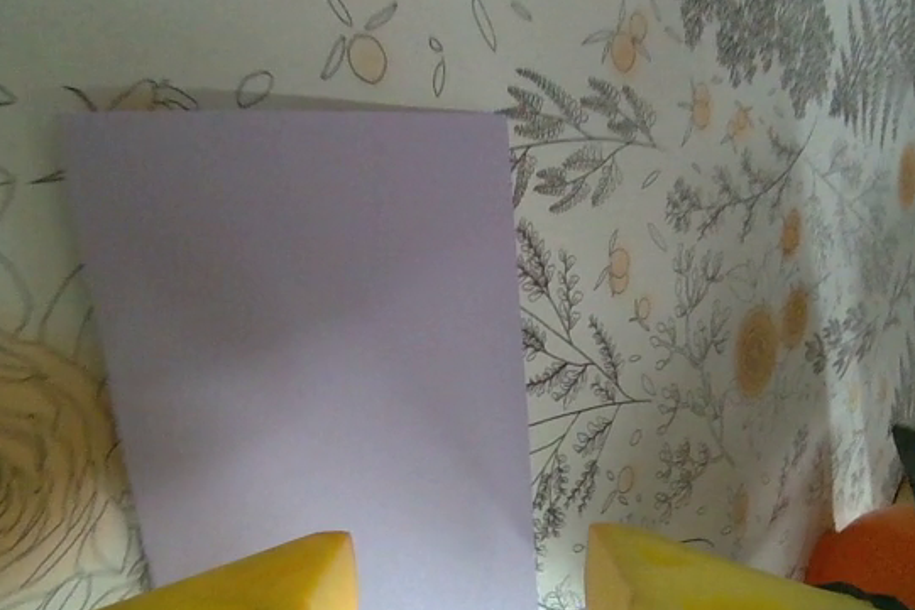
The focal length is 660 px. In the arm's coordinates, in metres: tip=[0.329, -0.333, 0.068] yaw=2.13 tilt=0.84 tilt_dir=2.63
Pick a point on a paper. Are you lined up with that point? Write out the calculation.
Paper: pixel (301, 352)
Going straight down, the gripper lands at: (296, 481)
Error right in the image: about 0.001 m
Error up in the image: about 0.025 m
Image right, in the arm's axes = (cos(yaw), sin(yaw)) = (cos(2.13), sin(2.13)) = (-0.531, 0.848)
Image up, in the arm's axes = (-sin(yaw), cos(yaw)) = (-0.848, -0.531)
Move = error right * image right + error up * image up = 0.001 * (-0.531, 0.848) + 0.025 * (-0.848, -0.531) = (-0.022, -0.012) m
New position = tip + move = (0.329, -0.333) + (-0.022, -0.012) = (0.307, -0.345) m
Length of the move = sqrt((-0.022)^2 + (-0.012)^2) = 0.025 m
Lined up (within 0.02 m)? 0.025 >= 0.02, so no
